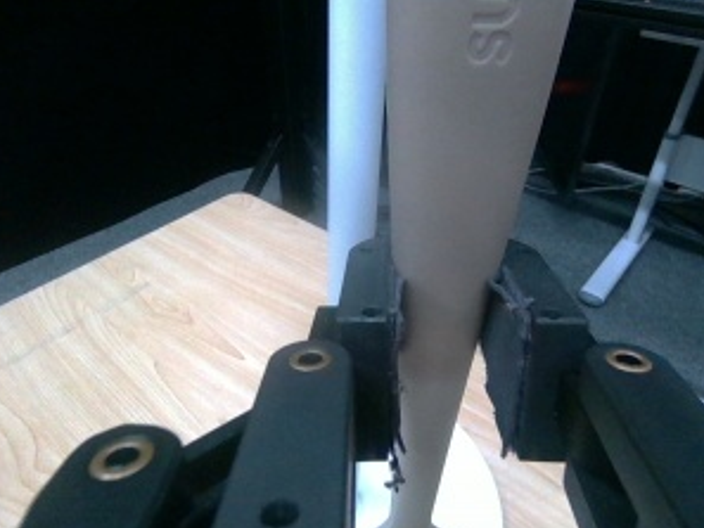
### What's the depth of the spot at pixel 292,233 in this frame (m)? A rough figure will do.
around 0.6 m

### The handle at 456,197 and the spot at pixel 318,86: which of them is farther from the lens?
the spot at pixel 318,86

### What's farther from the viewpoint: the spot at pixel 679,361 or the spot at pixel 650,55?
the spot at pixel 650,55

### the camera and the spot at pixel 579,145 more than 3 m apart? (yes/no)
no

### How far from the handle at 456,197 is the spot at pixel 84,233 (m)? A rough figure will do.
around 1.7 m

### How far does the camera sit from the spot at pixel 555,150 (m)? A rough figure will do.
around 1.8 m

